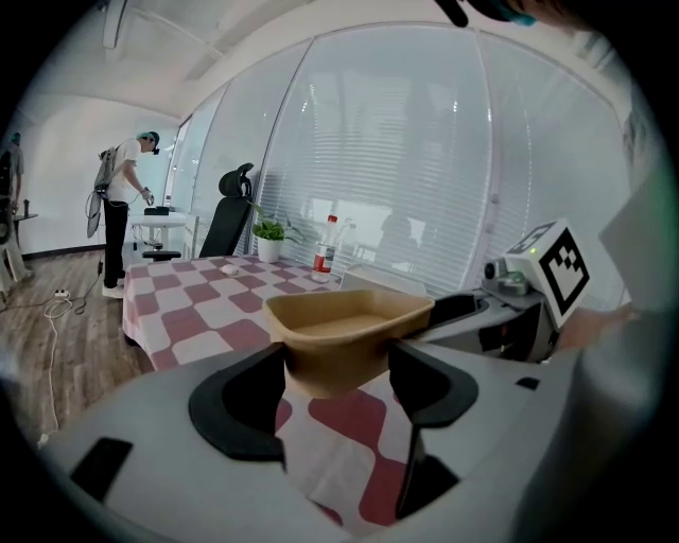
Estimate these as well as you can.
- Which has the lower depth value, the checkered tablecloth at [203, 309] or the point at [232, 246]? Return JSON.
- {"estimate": "checkered tablecloth at [203, 309]"}
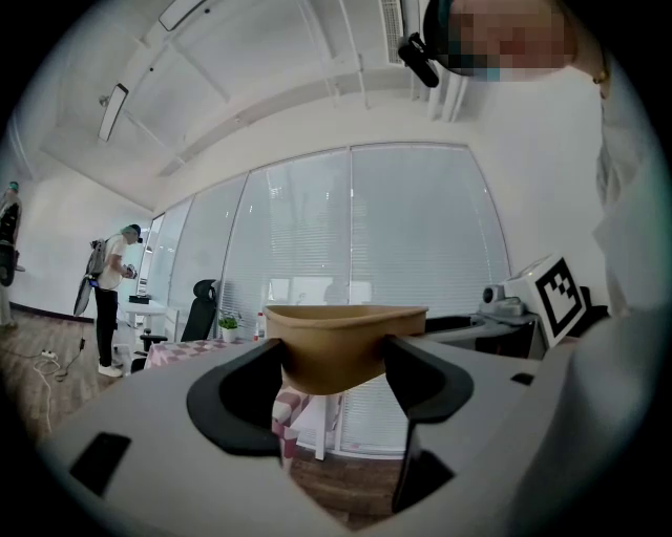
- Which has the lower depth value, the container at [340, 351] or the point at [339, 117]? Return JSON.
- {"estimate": "container at [340, 351]"}
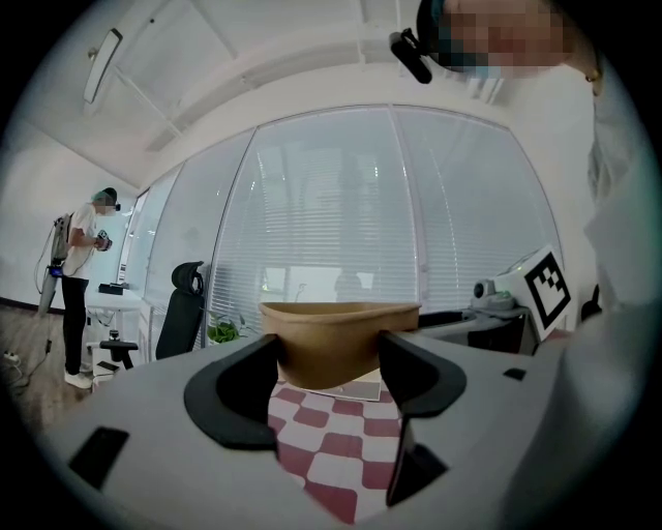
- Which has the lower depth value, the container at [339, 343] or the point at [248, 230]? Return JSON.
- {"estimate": "container at [339, 343]"}
